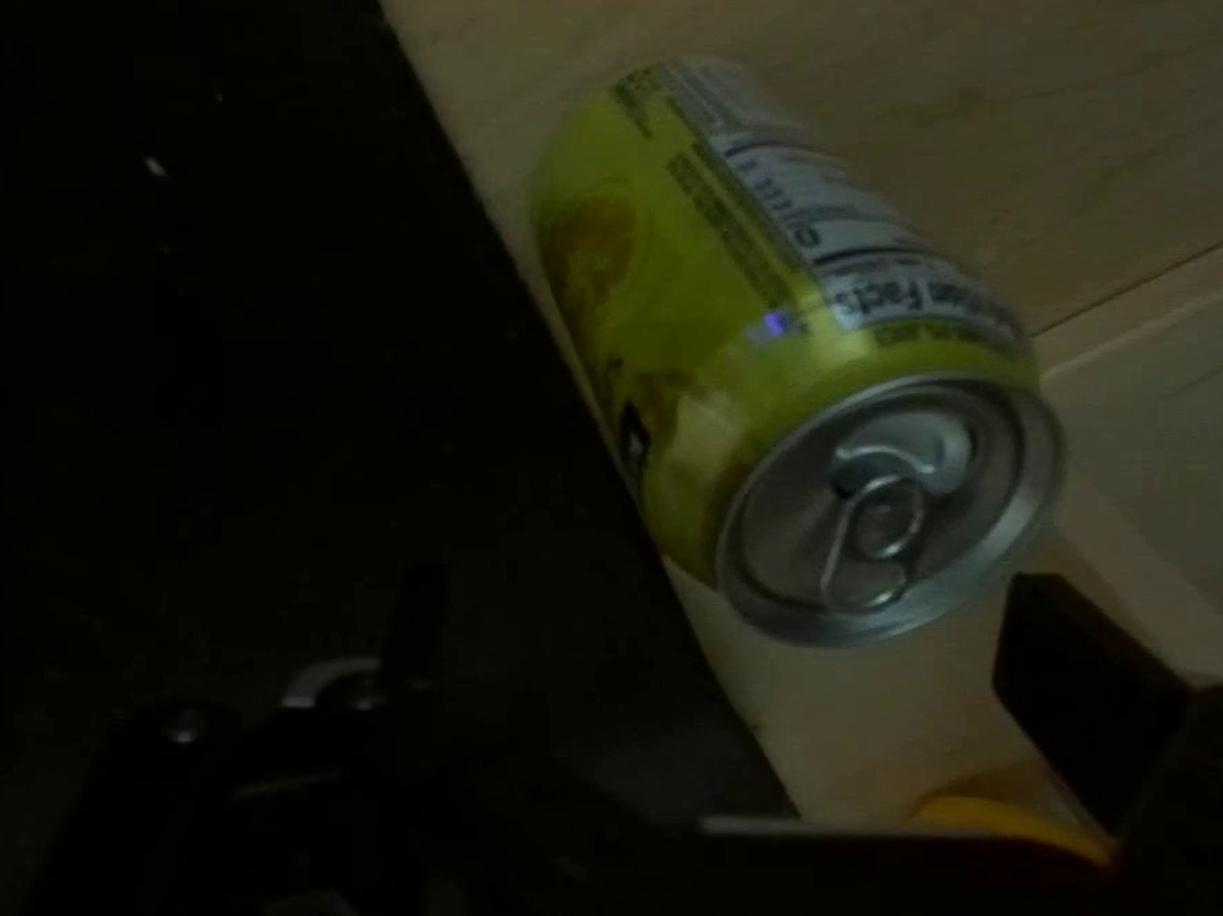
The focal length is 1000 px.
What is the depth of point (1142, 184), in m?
0.266
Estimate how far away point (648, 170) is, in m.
0.186
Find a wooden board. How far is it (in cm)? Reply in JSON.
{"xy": [1089, 129], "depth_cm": 25.2}
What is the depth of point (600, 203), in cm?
19.3
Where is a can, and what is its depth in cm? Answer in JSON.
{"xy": [808, 362], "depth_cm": 13.9}
